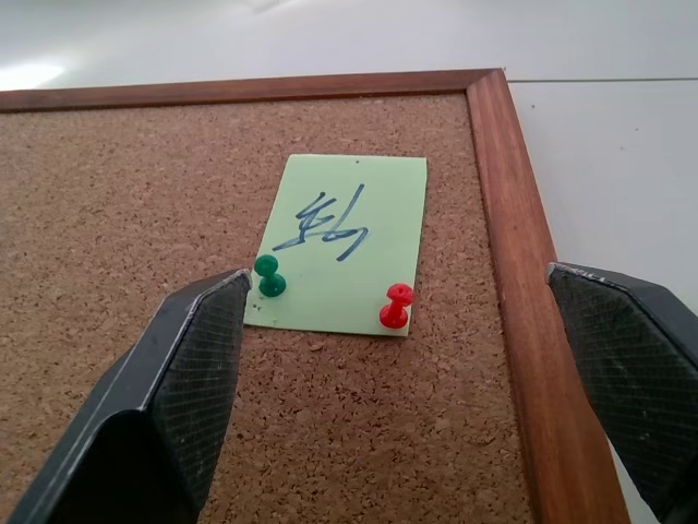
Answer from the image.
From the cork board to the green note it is 8.7 centimeters.
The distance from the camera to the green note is 13.8 centimeters.
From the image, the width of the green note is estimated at 5.2 centimeters.
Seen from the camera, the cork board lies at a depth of 16.3 centimeters.
